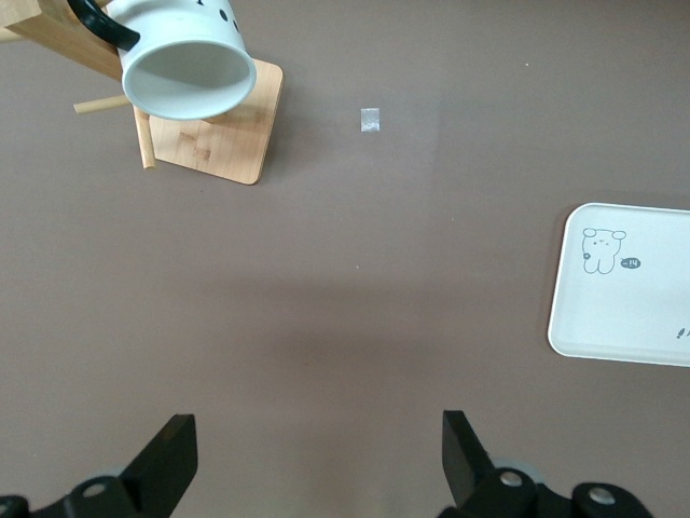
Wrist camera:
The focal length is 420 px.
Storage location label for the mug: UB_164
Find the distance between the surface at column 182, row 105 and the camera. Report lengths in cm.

34.4

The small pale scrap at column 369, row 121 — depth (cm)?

55.9

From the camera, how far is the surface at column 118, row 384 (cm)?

63.1

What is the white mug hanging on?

The white mug is hanging on a wooden rack with pegs.

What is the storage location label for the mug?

The storage location label for the mug is UB_164.

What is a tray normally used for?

Holding or carrying items

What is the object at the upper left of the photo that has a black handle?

It is a white mug.

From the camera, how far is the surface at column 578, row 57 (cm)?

53.8

